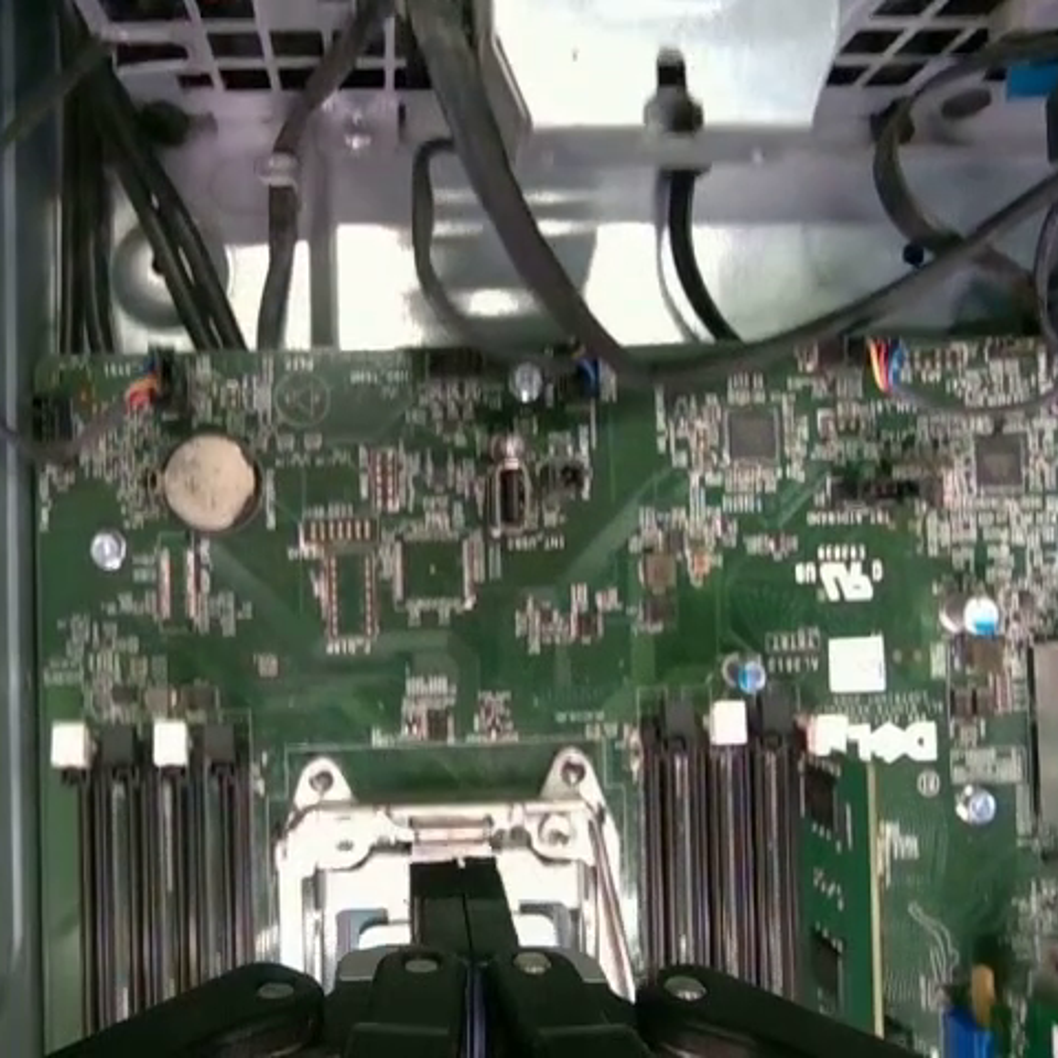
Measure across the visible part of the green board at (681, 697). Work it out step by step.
Real size ≈ 22.5 cm
Edge pixels: (39, 687), (1029, 703)
Apparent size = sqrt((1029 - 39)^2 + (703 - 687)^2) = 990 px
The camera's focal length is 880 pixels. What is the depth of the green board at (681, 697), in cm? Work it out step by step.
Depth = focal length * real size / apparent size = 880 * 22.5 / 990 = 20.0 cm
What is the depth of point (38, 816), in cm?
19.1
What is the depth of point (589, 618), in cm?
19.6
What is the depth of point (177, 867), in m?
0.19
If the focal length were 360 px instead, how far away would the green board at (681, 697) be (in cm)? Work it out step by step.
Depth = focal length * real size / apparent size = 360 * 22.5 / 990 = 8.2 cm
